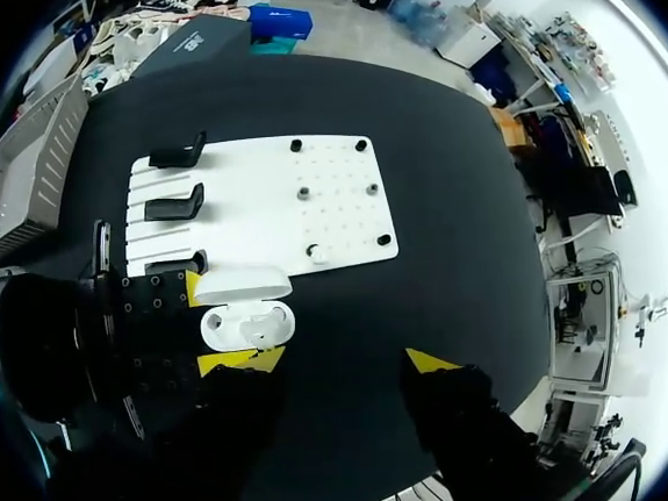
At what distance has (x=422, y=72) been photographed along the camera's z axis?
1598 millimetres

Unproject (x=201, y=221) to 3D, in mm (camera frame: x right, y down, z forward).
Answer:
(-132, -30, 219)

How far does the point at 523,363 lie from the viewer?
0.330 metres

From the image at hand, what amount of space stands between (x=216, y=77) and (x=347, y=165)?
0.243m

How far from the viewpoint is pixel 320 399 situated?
0.227 m

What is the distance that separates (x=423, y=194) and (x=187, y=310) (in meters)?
0.304

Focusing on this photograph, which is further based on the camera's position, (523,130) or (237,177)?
(523,130)

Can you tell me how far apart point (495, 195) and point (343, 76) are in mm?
335

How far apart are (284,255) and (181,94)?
0.909ft

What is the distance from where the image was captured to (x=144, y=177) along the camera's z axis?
205mm

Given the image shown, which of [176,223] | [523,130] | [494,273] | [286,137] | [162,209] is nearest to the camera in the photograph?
[162,209]

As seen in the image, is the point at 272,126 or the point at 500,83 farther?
the point at 500,83

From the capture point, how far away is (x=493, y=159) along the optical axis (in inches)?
15.45

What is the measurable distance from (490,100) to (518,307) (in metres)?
2.167

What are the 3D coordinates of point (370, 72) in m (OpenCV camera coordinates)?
(0.058, -0.309, 0.340)

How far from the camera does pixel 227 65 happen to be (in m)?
0.268

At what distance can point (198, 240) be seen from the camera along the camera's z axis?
0.215m

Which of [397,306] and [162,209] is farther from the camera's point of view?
[397,306]

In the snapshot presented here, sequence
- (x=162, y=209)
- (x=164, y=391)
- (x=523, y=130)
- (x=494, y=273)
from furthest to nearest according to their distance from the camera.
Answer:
(x=523, y=130)
(x=494, y=273)
(x=162, y=209)
(x=164, y=391)

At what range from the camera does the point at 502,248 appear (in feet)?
1.145

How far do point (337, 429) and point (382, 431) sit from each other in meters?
0.061

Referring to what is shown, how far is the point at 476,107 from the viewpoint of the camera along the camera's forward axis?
1.396ft

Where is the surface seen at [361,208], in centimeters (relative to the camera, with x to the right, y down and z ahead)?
(3.1, -4.7, 27.0)
